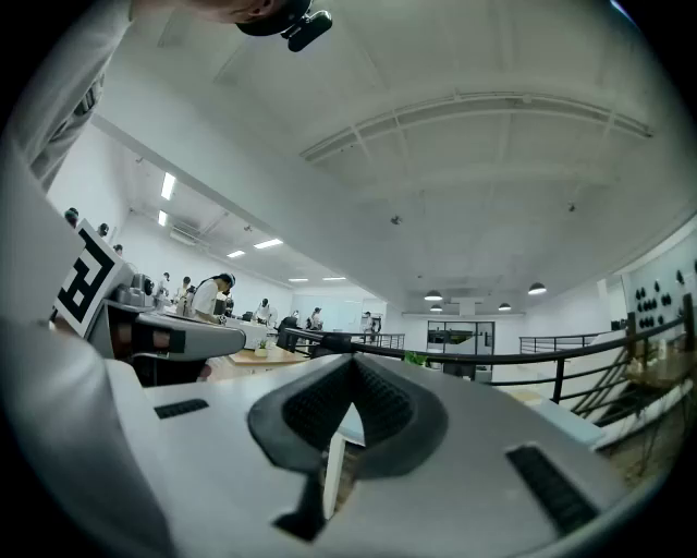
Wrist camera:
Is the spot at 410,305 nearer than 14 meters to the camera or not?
Yes

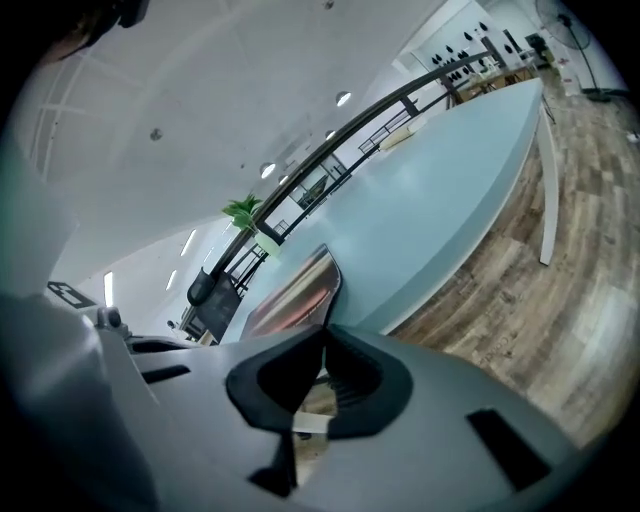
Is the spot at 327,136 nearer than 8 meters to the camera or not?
Yes

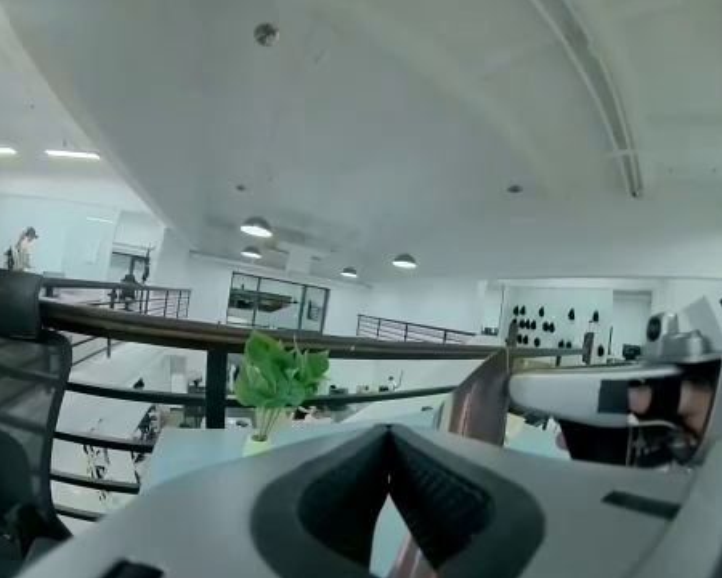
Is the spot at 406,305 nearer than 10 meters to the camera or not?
Yes

